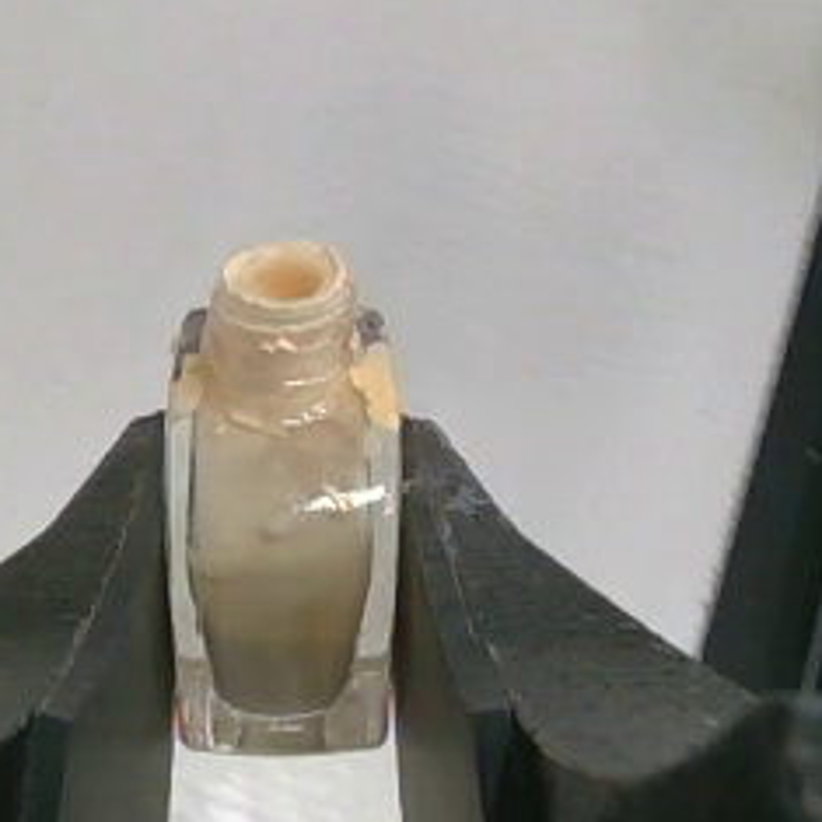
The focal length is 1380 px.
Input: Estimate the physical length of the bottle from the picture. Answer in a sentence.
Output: It's about 4.6 cm long.
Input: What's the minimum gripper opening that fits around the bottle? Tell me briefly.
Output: About 1.9 cm, judging by the image.
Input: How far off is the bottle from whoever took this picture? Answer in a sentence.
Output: Its depth is about 11.7 cm.
